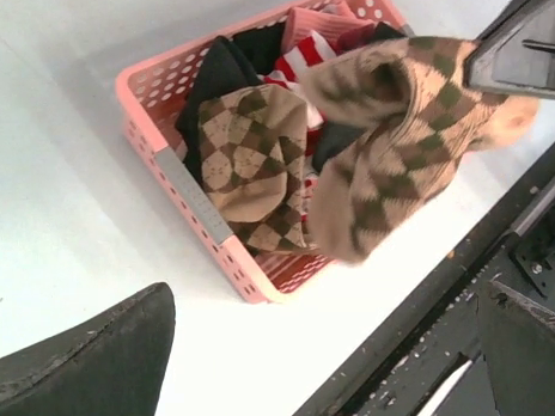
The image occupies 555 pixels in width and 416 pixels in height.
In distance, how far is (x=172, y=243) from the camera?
1.469 feet

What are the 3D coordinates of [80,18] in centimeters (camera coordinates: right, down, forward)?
(-17.4, -16.9, 48.6)

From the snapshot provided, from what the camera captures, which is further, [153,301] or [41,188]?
[41,188]

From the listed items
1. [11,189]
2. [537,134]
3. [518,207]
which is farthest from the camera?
[537,134]

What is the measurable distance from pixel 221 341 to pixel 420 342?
0.664 feet

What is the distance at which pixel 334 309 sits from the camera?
1.582 feet

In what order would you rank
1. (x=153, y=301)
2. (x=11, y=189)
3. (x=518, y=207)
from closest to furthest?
(x=153, y=301) → (x=11, y=189) → (x=518, y=207)

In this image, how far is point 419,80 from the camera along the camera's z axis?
230 millimetres

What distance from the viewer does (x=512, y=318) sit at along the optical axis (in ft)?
0.38

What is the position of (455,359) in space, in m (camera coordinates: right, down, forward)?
(0.183, 0.156, 0.507)

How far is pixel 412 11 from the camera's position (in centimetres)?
65.3

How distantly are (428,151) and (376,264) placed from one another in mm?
277

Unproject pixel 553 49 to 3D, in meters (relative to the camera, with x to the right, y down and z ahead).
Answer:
(0.141, -0.081, 0.253)

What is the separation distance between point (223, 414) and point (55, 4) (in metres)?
0.38

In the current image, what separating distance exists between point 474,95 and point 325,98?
0.250ft

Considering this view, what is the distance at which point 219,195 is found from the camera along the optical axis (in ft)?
1.28

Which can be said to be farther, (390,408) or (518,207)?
(518,207)

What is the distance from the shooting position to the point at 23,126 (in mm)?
437

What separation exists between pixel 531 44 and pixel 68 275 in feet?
1.17

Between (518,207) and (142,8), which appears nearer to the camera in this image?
(142,8)

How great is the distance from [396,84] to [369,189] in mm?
55

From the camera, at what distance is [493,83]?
0.809 ft

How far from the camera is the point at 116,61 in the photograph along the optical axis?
485mm
